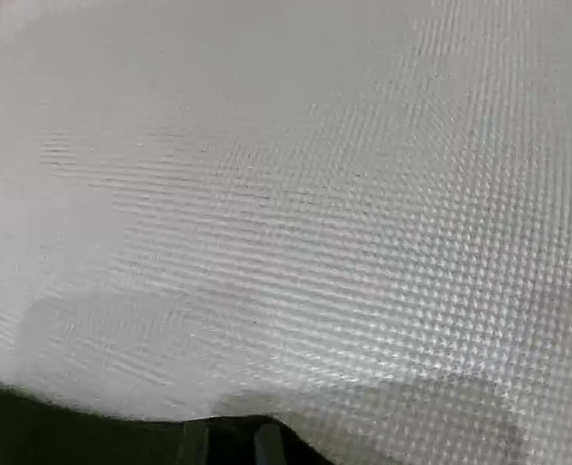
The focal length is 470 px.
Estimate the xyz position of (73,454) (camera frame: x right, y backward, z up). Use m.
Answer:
(-0.062, -0.117, -0.064)

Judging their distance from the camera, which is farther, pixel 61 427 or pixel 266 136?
pixel 266 136

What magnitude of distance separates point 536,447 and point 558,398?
0.01 metres

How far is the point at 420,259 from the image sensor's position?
14.0cm

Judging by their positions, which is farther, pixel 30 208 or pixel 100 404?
pixel 30 208

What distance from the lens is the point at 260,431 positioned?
11.3cm

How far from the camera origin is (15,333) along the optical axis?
167 millimetres

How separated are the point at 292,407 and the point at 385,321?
0.04 metres

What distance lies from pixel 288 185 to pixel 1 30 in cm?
29.9

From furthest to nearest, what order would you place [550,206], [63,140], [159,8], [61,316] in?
1. [159,8]
2. [63,140]
3. [61,316]
4. [550,206]

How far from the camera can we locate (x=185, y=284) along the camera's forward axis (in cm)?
15.6

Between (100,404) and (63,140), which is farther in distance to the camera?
(63,140)

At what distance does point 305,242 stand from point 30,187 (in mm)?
139

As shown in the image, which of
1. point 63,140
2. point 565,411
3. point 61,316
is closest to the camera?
point 565,411

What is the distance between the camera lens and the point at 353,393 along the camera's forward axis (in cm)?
12.7

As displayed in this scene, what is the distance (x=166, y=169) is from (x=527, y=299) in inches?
5.39

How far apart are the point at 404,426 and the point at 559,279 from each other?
0.213ft

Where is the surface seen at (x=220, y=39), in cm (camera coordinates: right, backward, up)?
(-2.8, -20.8, 9.2)

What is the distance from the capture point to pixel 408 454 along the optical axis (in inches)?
4.54

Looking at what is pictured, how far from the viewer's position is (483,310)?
128mm

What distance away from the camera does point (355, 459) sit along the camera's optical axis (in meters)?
0.12

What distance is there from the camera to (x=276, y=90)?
184mm

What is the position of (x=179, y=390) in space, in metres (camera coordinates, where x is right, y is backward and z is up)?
(-0.033, -0.139, -0.049)
